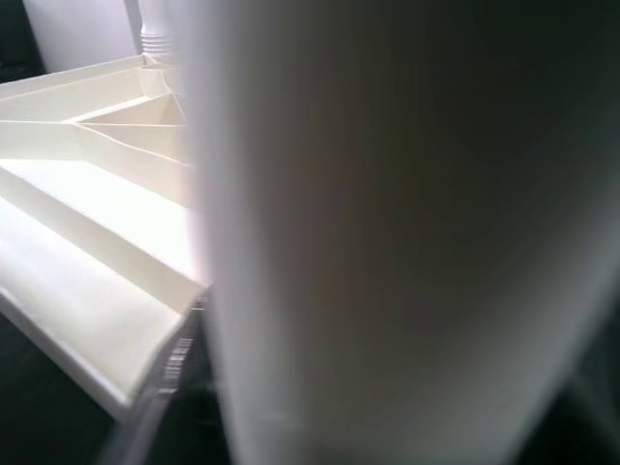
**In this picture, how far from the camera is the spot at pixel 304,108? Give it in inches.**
2.8 inches

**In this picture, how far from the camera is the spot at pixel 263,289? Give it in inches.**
3.0 inches

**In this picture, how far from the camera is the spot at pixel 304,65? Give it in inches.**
2.6 inches

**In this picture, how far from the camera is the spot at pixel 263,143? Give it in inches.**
3.0 inches

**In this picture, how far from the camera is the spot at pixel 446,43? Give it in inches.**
2.3 inches

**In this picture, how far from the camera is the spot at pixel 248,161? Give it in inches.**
3.0 inches

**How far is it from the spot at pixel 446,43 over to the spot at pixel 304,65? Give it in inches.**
0.9 inches

